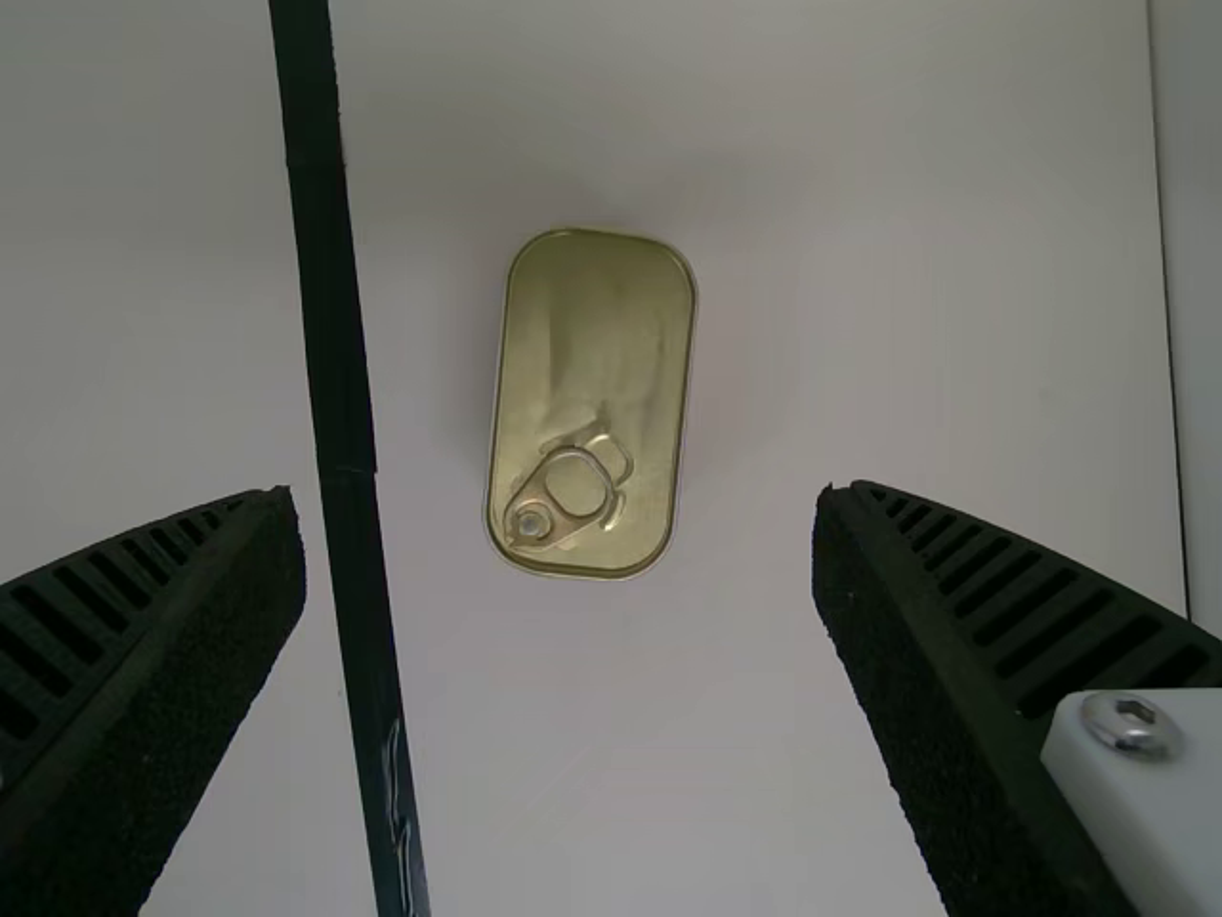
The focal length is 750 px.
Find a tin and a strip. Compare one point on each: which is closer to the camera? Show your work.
Tin: at (594, 342), depth ~ 21.8 cm
Strip: at (340, 365), depth ~ 25.7 cm
Depths: 21.8 < 25.7
Closer: tin
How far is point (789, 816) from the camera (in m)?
0.276
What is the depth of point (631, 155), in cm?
26.5
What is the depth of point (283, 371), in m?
0.255
